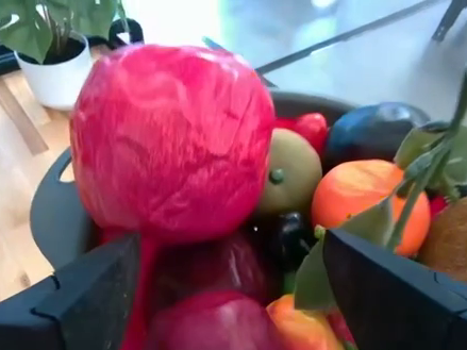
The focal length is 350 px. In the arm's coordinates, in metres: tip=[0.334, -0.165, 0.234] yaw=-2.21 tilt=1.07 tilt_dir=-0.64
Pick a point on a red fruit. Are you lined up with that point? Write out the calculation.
Red fruit: at (213, 345)
Where the gripper would land if it went straight down: (234, 295)
Offset right in the image ~ -0.009 m
Offset up in the image ~ -0.028 m
Image right, in the arm's axes = (cos(yaw), sin(yaw)) = (cos(-2.21), sin(-2.21)) = (-0.597, -0.803)
Image up, in the arm's axes = (-sin(yaw), cos(yaw)) = (0.803, -0.597)
Move = offset right * image right + offset up * image up = -0.009 * (-0.597, -0.803) + (-0.028) * (0.803, -0.597) = (-0.017, 0.024) m
Goal = tip + move = (0.334, -0.165) + (-0.017, 0.024) = (0.317, -0.141) m
Length of the move = sqrt((-0.017)**2 + 0.024**2) = 0.029 m
Lined up (within 0.02 m)? 0.029 >= 0.02, so no
